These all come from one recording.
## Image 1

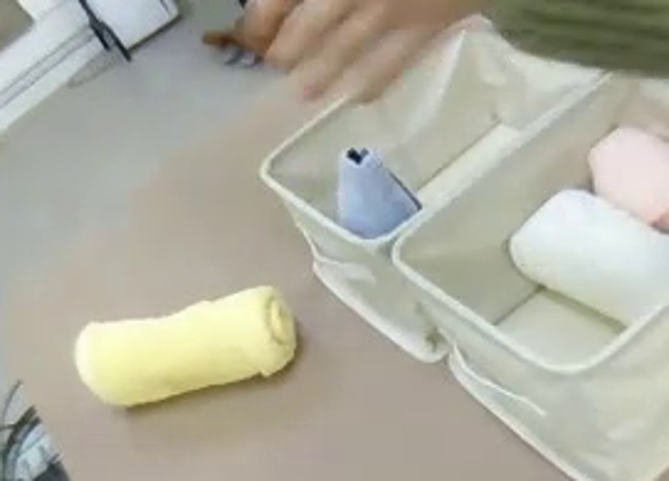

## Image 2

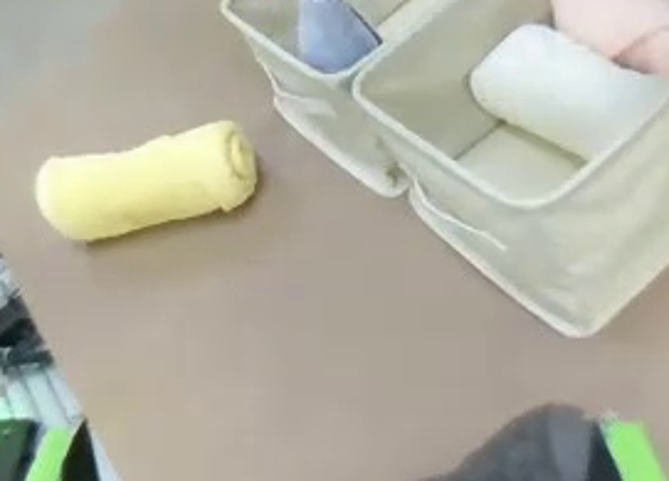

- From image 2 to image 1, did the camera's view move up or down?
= up
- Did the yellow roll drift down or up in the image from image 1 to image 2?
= up
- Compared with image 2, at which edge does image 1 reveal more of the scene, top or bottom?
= top
